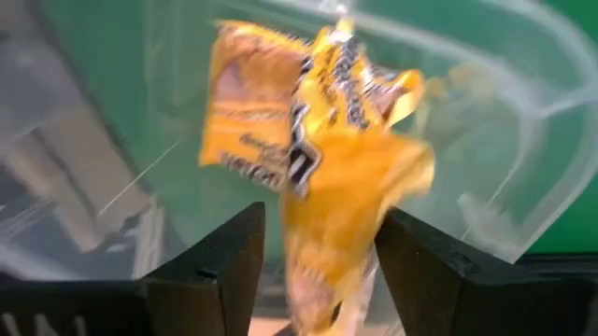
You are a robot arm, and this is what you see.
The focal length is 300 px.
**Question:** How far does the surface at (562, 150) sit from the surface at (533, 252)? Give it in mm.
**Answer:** 89

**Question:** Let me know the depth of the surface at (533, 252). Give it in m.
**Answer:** 0.240

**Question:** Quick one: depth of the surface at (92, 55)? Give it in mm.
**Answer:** 279

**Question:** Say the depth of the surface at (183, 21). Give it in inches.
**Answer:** 9.4

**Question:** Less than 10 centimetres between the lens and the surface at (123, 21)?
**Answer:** no

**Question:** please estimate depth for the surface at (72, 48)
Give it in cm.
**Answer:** 28.1

